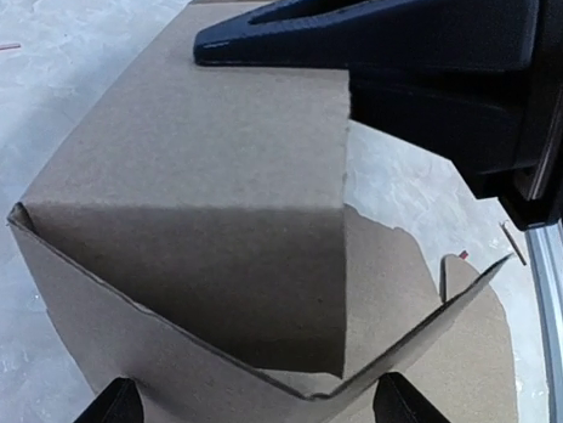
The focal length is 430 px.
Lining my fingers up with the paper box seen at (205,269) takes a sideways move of 0.9 centimeters to the left.
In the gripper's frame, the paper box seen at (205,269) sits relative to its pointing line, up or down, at 4.4 centimeters up.
